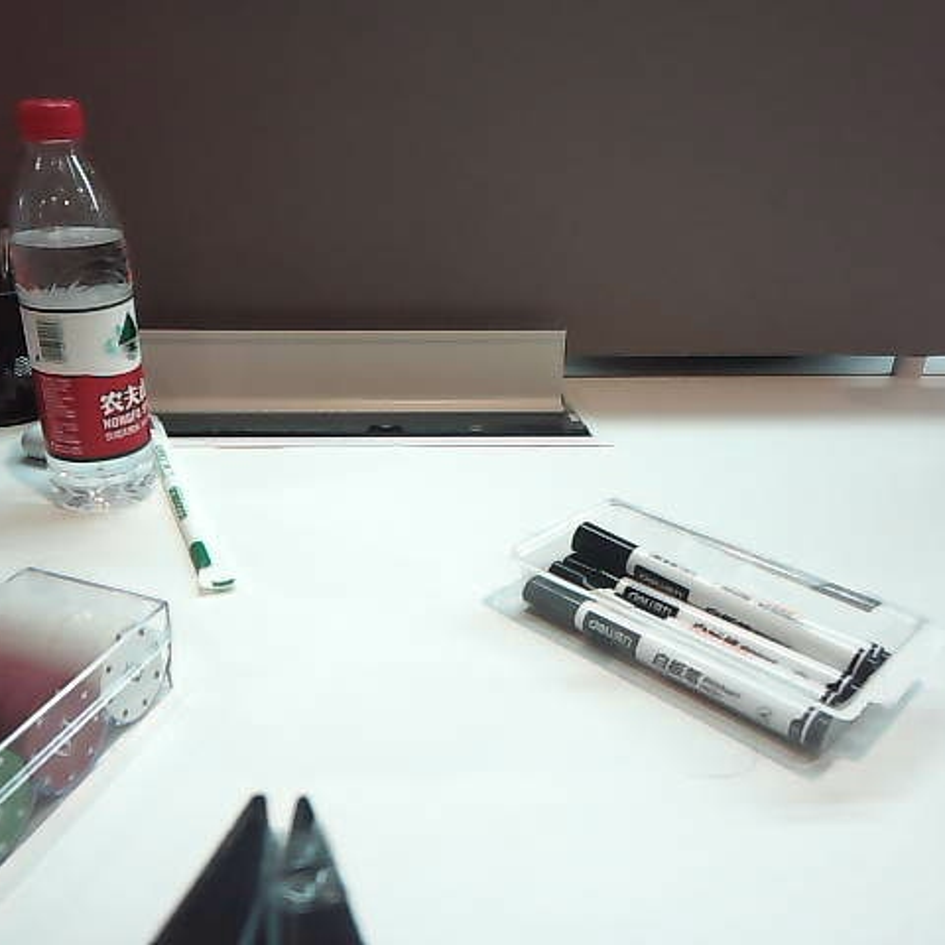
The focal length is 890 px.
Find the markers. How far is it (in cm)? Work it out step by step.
Pixel: (695, 627)
Endpoints: (559, 561), (847, 694)
Span in the image = √((847 − 559)² + (694 − 561)²) = 317 px
Actual span ≈ 13.4 cm
Distance from the camera = focal length × actual span / span in the image = 890 × 13.4 / 317 = 37.6 cm
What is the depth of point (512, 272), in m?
0.716
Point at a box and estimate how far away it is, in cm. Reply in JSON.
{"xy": [896, 652], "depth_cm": 36.3}
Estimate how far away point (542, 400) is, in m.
0.718
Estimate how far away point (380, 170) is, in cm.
67.7
